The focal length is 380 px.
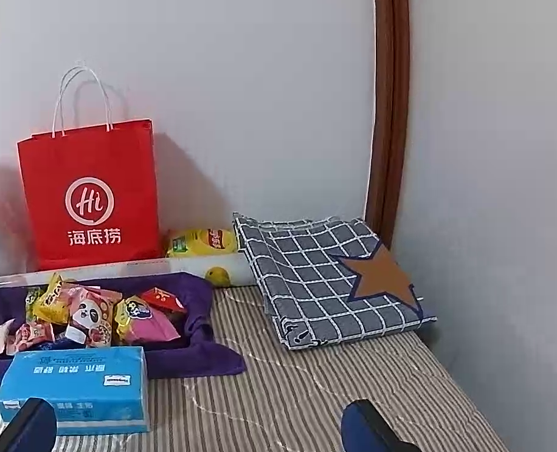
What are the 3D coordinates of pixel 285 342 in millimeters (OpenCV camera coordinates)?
(12, 155, 488)

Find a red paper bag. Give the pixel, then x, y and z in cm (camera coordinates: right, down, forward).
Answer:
(92, 194), at (-29.8, -6.1, 55.9)

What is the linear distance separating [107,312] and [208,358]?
0.441ft

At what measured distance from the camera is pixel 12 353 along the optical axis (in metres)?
0.369

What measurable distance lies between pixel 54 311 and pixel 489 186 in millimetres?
658

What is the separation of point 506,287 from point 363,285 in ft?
0.783

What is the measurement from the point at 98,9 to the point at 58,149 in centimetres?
28.2

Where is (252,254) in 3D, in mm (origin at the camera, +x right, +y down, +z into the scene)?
(-40, 45, 584)

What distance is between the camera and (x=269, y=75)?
683 millimetres

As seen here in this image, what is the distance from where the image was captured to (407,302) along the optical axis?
0.566 metres

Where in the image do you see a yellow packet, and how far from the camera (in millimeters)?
[202, 242], 693 millimeters

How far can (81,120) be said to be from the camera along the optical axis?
23.84 inches

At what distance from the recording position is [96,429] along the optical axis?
296 mm

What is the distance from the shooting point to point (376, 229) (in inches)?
32.69

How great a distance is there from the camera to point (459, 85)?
1.827 ft

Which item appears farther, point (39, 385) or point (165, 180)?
point (165, 180)

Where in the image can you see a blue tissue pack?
[77,382]

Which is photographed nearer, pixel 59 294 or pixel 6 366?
pixel 6 366

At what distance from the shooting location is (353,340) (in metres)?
0.509

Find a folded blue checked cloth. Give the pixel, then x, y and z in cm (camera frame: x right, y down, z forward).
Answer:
(326, 279), at (8.0, 8.4, 60.5)

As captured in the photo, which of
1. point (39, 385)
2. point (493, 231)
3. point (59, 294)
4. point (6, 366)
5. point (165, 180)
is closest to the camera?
point (39, 385)
